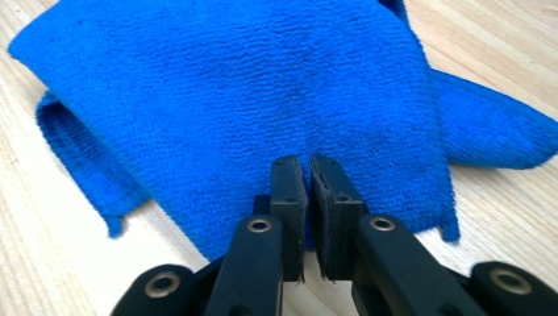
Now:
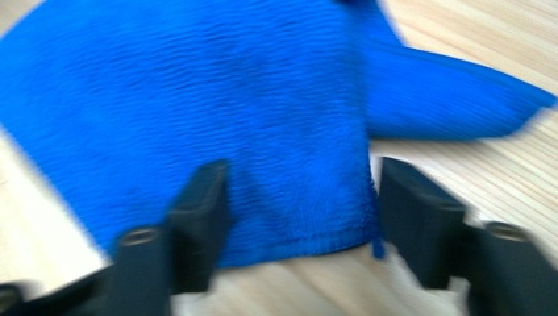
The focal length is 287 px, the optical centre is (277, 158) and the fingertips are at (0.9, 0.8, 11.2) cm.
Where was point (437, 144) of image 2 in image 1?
[453, 168]
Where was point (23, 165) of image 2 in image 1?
[45, 143]
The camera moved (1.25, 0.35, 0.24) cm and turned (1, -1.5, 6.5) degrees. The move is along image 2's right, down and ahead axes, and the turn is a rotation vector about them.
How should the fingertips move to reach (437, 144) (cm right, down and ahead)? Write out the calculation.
In image 1: (453, 168)
Lens distortion: small
Without the rotation = (453, 168) rotated by (-1, 1.5, -6.5) degrees = (464, 152)
Parallax in x = 464 - 437 = 27 px
Pixels from centre = 464 - 277 = 187 px
Depth = (focal length × move right - pixels from centre × move ahead) / parallax = (287 × 1.25 - 187 × 0.24) / 27 = (358.75 - 44.88) / 27 = 313.87 / 27 = 11.6 cm
Right of the camera = (x - centre x) × depth / focal length = (437 - 277) × 11.6 / 287 = 6.5 cm
Down from the camera = (y - centre y) × depth / focal length = (144 - 158) × 11.6 / 287 = -0.6 cm
From the fingertips = (right, down, depth) - fingertips = (6.5, -0.6, 11.6) - (0.9, 0.8, 11.2) = (5.6, -1.4, 0.4) cm
If I closed now, would that point be between the fingertips? no
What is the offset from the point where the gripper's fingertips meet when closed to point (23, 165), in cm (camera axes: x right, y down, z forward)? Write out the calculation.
In image 1: (45, 143)
Lens distortion: small
Without the rotation = (45, 143) rotated by (-1, 1.5, -6.5) degrees = (57, 174)
Parallax in x = 57 - 23 = 34 px
Pixels from centre = 57 - 277 = -220 px
Depth = (focal length × move right - pixels from centre × move ahead) / parallax = (287 × 1.25 - (-220) × 0.24) / 34 = (358.75 - (-52.8)) / 34 = 411.55 / 34 = 12.1 cm
Right of the camera ≈ -10.9 cm
Down from the camera ≈ 0.3 cm
From the fingertips = (right, down, depth) - fingertips = (-10.9, 0.3, 12.1) - (0.9, 0.8, 11.2) = (-11.8, -0.5, 0.9) cm
If I closed now, would that point be between the fingertips? no
